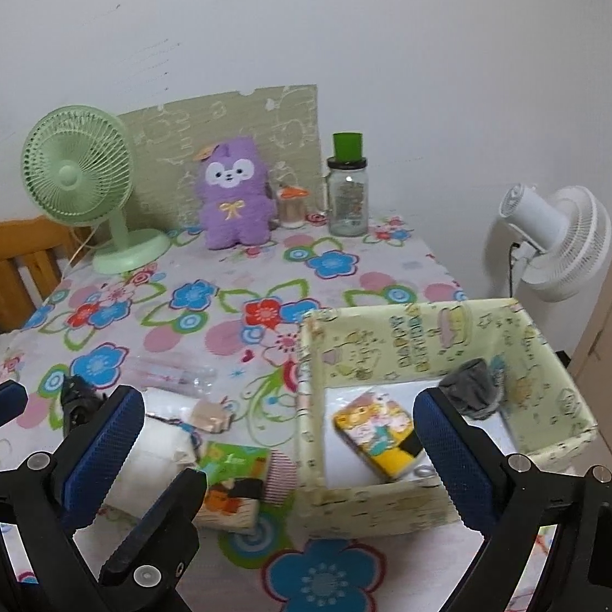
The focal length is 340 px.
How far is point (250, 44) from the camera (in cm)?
52.9
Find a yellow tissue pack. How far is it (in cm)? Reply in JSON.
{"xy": [377, 427], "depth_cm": 23.9}
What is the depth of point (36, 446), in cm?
27.2
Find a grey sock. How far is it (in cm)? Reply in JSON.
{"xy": [474, 389], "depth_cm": 23.3}
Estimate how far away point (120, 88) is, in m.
0.56
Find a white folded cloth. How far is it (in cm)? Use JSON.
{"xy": [154, 460], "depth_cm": 23.8}
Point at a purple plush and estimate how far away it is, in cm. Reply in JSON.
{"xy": [234, 196], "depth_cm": 58.4}
